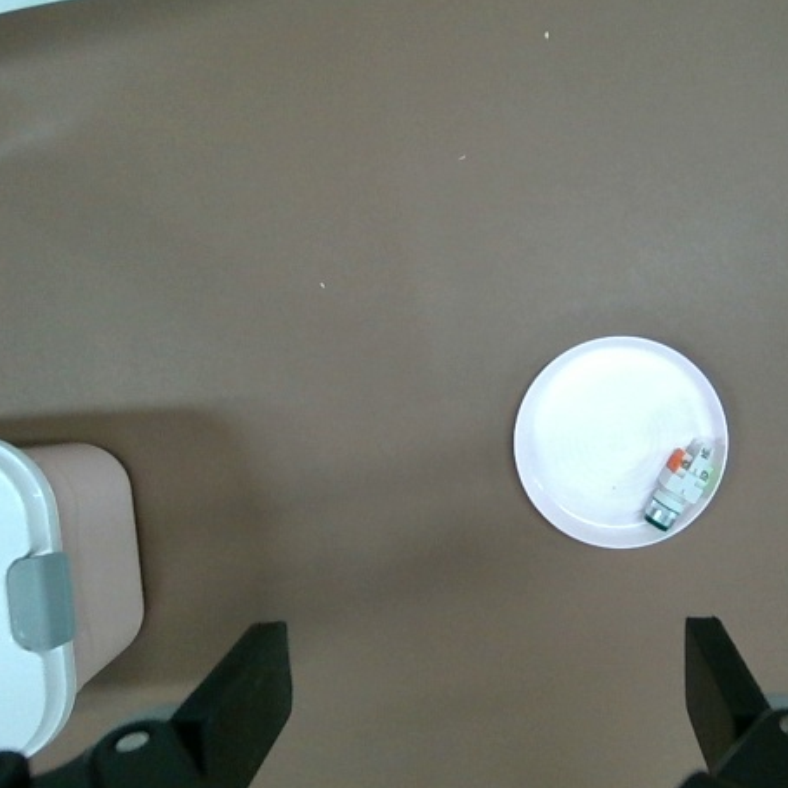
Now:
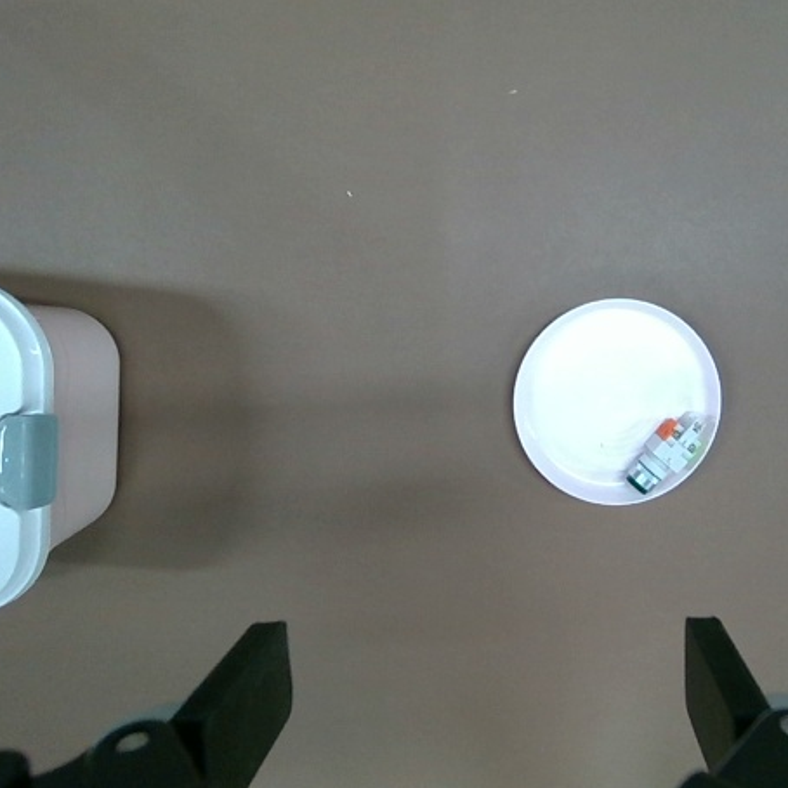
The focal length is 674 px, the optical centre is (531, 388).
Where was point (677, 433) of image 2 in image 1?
[686, 462]
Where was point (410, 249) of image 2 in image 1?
[389, 326]
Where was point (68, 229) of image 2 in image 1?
[66, 367]
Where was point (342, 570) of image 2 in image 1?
[376, 657]
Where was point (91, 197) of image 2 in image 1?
[82, 333]
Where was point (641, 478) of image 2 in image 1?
[658, 515]
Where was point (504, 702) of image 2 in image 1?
[562, 769]
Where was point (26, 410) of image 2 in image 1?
[36, 552]
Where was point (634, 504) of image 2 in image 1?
[656, 543]
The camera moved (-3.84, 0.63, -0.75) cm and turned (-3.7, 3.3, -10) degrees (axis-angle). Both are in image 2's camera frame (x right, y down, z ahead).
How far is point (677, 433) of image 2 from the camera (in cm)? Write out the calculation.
Match in image 1: (686, 462)
Lens distortion: small
With the camera's turn undone = (686, 462) rotated by (3.7, -3.3, 10) degrees = (634, 440)
Disparity in x = 634 - 677 = -43 px
Pixels from centre = 634 - 531 = 103 px
Depth = (focal length × move right - pixels from centre × move ahead) / disparity = (674 × (-3.84) - 103 × (-0.75)) / (-43) = (-2588.16 - (-77.25)) / (-43) = -2510.91 / (-43) = 58.4 cm
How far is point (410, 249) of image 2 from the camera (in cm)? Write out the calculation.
Match in image 1: (389, 326)
Lens distortion: small
With the camera's turn undone = (389, 326) rotated by (3.7, -3.3, 10) degrees = (364, 253)
Disparity in x = 364 - 410 = -46 px
Pixels from centre = 364 - 531 = -167 px
Depth = (focal length × move right - pixels from centre × move ahead) / disparity = (674 × (-3.84) - (-167) × (-0.75)) / (-46) = (-2588.16 - 125.25) / (-46) = -2713.41 / (-46) = 59.0 cm
